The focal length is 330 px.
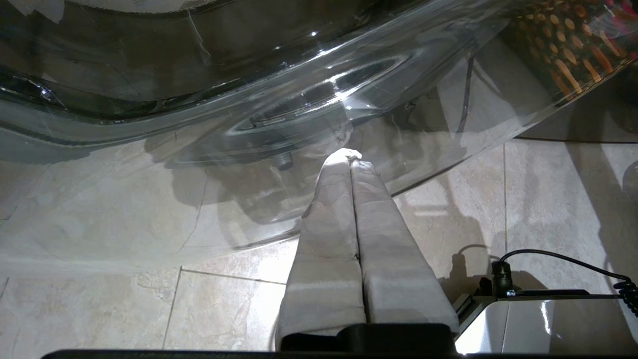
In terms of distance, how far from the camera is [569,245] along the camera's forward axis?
2.358ft

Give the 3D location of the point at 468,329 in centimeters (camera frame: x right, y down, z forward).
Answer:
(20.8, 20.4, 44.1)

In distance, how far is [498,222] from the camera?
2.446 ft

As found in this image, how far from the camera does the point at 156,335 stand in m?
0.67

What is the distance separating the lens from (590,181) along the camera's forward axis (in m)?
0.75

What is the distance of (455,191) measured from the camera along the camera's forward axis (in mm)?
764

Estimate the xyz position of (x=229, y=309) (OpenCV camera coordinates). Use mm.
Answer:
(-187, 272, 687)

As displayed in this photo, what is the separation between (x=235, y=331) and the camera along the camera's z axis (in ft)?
2.21

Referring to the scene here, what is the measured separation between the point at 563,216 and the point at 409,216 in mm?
352

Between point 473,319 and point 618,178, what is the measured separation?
23.67 inches

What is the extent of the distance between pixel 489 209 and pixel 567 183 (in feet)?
0.64

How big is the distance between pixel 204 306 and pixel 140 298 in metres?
0.14

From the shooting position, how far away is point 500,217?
74.7 centimetres

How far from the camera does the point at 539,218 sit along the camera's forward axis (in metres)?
0.74

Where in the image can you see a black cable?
[564,257]
